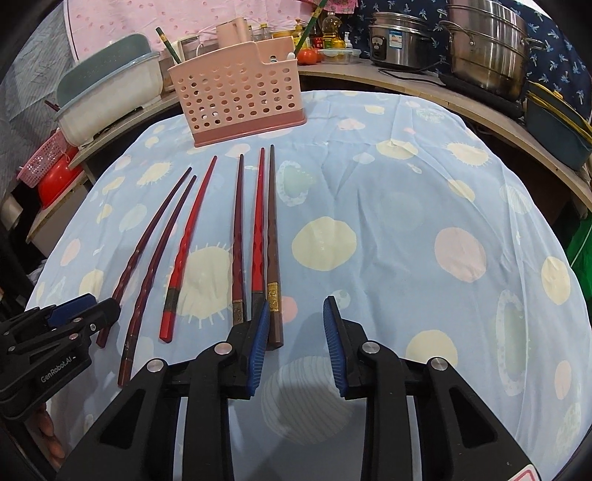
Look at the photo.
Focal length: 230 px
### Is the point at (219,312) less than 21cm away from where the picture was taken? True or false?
true

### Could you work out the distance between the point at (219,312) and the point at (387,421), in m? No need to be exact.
0.12m

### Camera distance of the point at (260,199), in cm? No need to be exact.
20cm

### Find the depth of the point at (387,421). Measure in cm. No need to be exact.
4cm

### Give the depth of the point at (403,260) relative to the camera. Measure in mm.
147mm

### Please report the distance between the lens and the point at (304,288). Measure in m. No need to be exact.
0.14m

